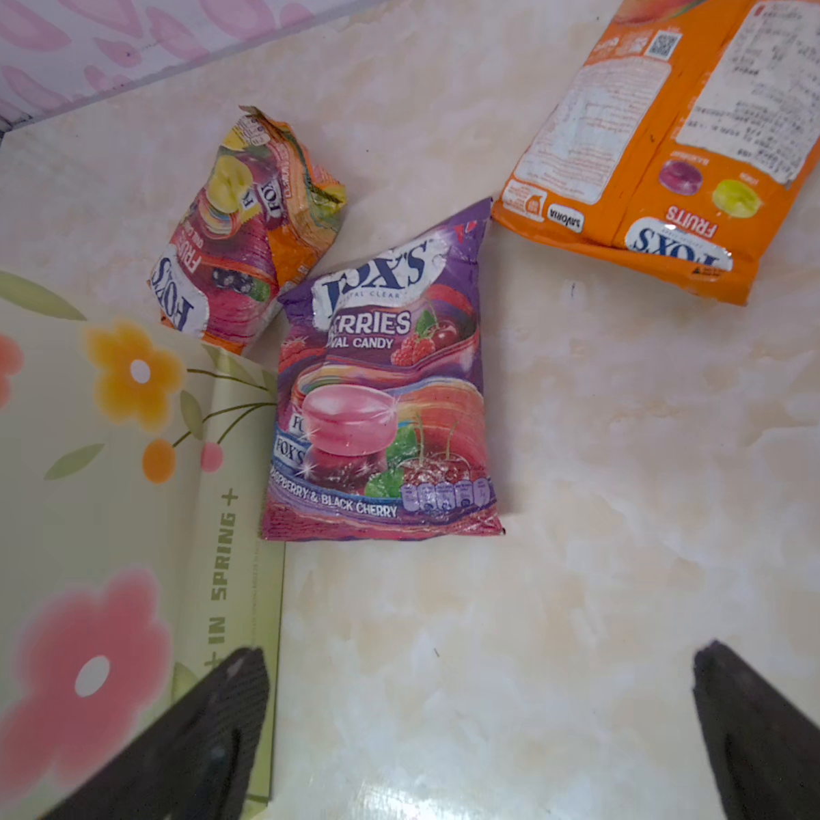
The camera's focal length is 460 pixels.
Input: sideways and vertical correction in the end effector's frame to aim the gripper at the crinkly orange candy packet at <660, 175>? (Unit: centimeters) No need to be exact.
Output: Right 8 cm, then up 8 cm.
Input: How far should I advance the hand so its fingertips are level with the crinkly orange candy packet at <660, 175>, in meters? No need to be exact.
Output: 0.15 m.
